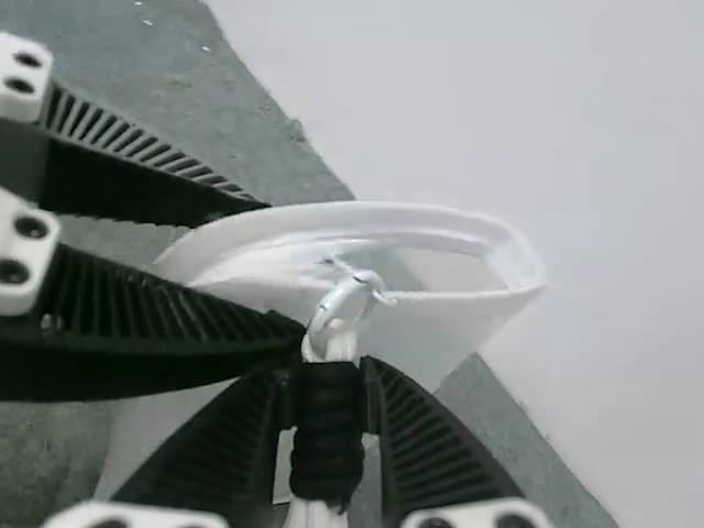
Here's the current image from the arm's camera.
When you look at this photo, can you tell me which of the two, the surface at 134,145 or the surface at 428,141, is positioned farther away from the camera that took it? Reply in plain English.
The surface at 428,141, it's more distant.

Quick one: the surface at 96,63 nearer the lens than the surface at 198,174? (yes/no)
No.

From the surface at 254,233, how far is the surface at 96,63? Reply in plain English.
Roughly 0.374 metres in a straight line.

